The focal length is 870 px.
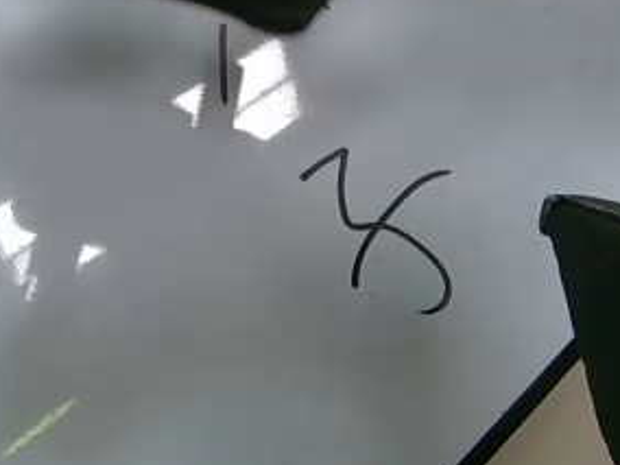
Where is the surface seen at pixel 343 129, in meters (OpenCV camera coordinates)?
(0.008, -0.026, 0.219)

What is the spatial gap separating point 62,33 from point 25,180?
0.038m

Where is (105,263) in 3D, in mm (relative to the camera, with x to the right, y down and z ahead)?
(-44, 7, 182)

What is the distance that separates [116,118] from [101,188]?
0.059ft

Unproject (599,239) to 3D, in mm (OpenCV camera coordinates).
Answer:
(32, 0, 101)

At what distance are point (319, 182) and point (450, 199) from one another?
0.121ft

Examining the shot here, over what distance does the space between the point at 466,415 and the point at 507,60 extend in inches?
4.04

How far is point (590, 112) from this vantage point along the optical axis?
0.257 metres

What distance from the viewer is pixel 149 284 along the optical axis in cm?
18.6

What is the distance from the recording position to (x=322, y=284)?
204 millimetres

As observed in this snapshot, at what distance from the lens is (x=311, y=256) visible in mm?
205

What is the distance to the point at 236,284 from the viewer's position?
19.5cm

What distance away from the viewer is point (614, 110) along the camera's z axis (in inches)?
10.28

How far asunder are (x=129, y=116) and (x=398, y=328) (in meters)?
0.080

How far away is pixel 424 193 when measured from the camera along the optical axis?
223mm

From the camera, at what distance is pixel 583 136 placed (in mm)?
253

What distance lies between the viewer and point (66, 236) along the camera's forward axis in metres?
0.180

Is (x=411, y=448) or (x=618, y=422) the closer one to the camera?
(x=618, y=422)

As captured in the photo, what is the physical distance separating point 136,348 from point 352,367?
50 millimetres
